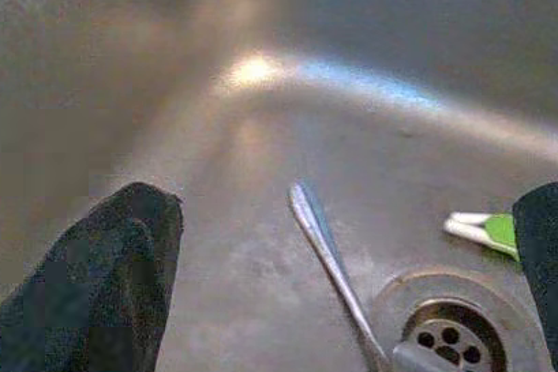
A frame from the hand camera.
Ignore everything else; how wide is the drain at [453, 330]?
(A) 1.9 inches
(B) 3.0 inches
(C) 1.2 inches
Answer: (C) 1.2 inches
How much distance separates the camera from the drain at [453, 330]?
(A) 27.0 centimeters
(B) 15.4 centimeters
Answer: (A) 27.0 centimeters
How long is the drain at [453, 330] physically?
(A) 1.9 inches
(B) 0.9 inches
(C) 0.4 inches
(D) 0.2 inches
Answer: (A) 1.9 inches
